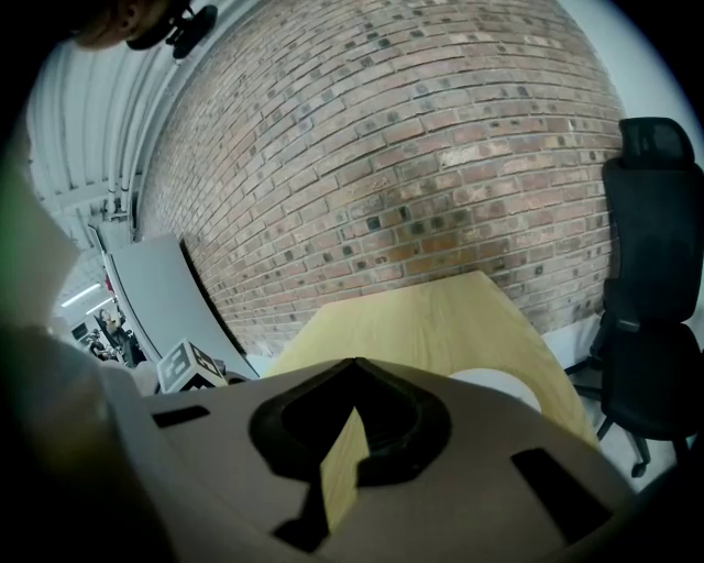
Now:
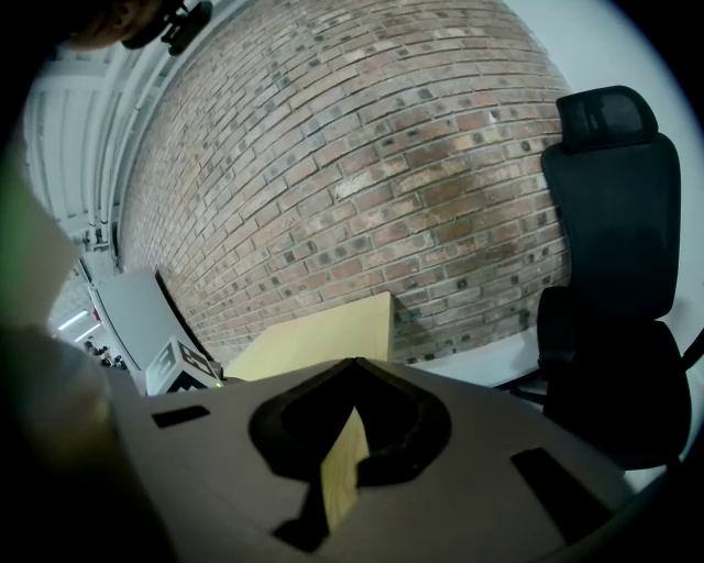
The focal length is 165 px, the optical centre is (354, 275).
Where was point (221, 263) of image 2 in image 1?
[275, 227]
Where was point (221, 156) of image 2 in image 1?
[295, 105]
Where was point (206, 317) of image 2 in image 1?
[238, 291]
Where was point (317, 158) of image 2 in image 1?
[424, 122]
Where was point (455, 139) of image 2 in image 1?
[546, 137]
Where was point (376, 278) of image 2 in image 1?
[469, 255]
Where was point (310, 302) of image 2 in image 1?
[387, 278]
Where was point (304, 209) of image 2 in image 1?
[402, 171]
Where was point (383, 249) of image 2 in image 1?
[481, 225]
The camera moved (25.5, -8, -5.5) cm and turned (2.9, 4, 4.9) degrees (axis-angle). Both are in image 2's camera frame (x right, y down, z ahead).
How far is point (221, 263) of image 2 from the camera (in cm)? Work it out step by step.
Same point in image 1: (275, 227)
Lens distortion: too large to triangulate
Estimated depth ≈ 67.7 cm
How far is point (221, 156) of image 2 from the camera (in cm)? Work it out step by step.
Same point in image 1: (295, 105)
Lens distortion: too large to triangulate
Estimated depth ≈ 48.4 cm
